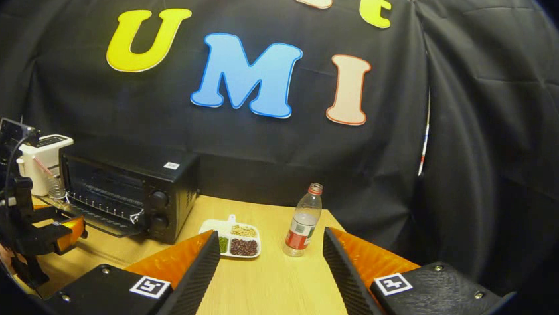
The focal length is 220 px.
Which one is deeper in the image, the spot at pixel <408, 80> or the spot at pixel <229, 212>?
spot at pixel <408, 80>

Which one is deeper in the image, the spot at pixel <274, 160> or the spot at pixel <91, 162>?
spot at pixel <274, 160>

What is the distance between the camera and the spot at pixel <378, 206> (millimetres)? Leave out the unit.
808

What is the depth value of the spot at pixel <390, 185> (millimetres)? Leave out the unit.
799

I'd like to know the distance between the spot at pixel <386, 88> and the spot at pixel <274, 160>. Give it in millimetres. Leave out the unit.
558

